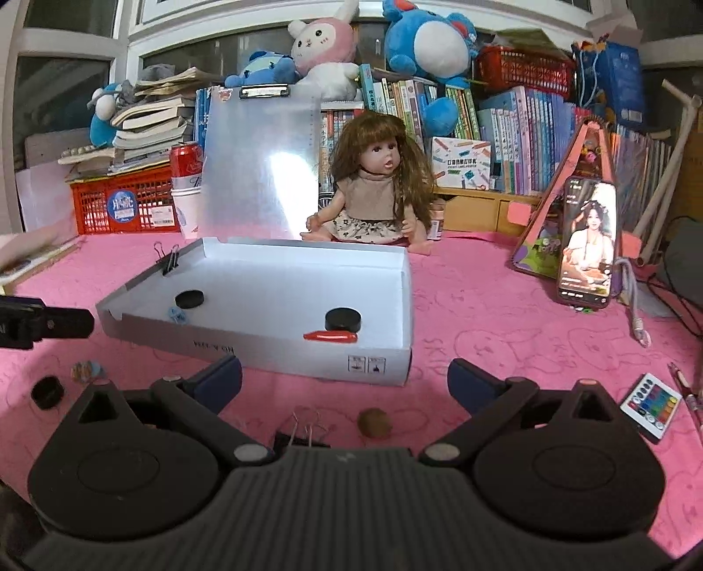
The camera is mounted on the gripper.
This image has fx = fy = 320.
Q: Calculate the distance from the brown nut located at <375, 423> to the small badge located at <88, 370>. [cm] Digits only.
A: 23.9
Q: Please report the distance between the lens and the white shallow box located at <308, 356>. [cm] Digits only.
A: 23.4
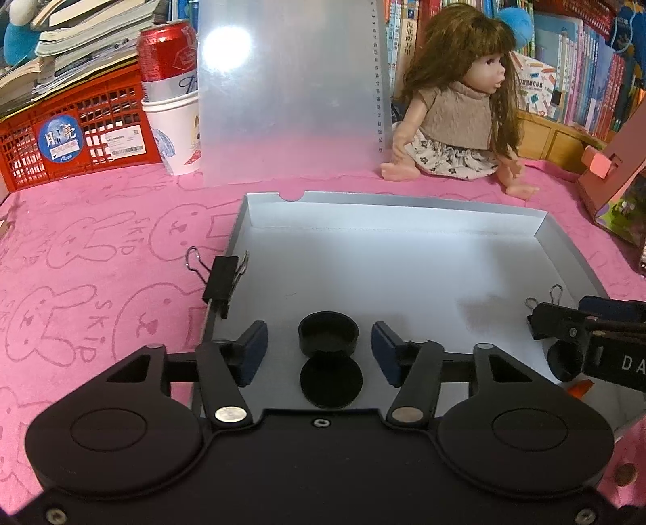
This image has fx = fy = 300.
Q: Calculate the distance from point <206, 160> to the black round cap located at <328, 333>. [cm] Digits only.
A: 23.9
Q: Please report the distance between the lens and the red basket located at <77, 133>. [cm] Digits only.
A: 30.9
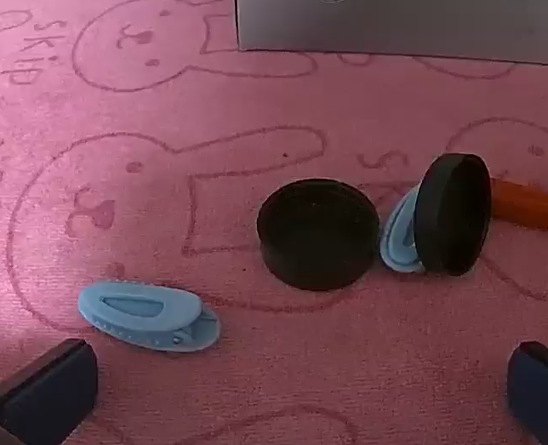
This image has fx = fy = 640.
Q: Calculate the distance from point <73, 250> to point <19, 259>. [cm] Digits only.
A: 1.8
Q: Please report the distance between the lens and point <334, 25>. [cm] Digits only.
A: 24.7
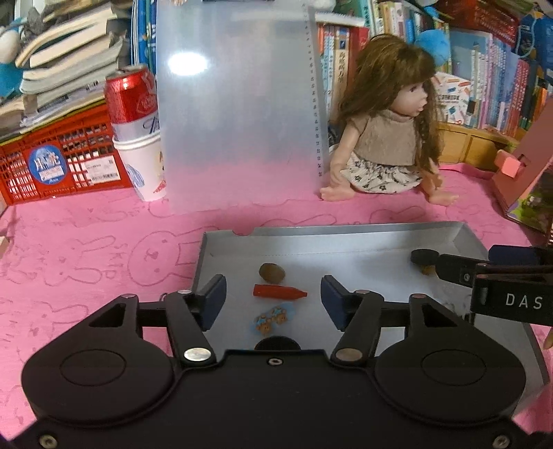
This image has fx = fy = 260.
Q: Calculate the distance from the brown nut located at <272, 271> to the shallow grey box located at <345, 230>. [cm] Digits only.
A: 8.5
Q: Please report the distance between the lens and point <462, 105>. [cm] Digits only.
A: 38.0
